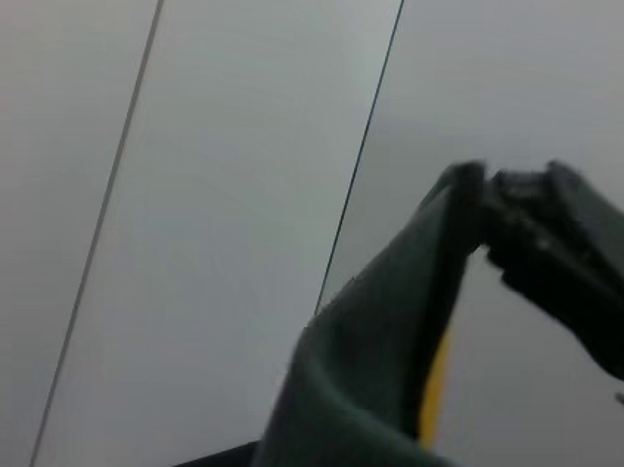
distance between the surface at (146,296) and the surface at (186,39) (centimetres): 18.9
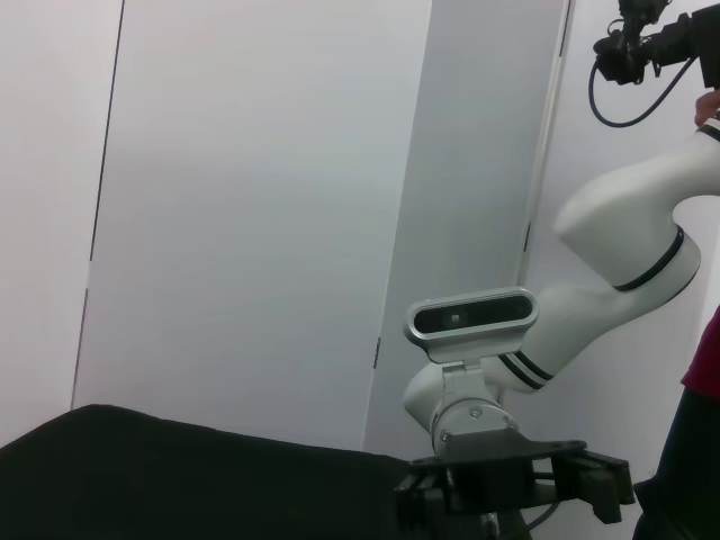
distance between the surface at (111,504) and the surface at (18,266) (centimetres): 26.0
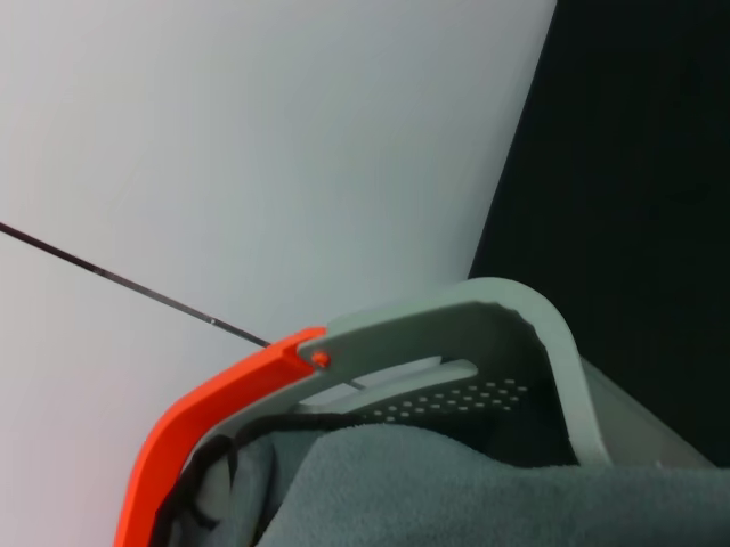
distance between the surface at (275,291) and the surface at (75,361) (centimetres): 12.5
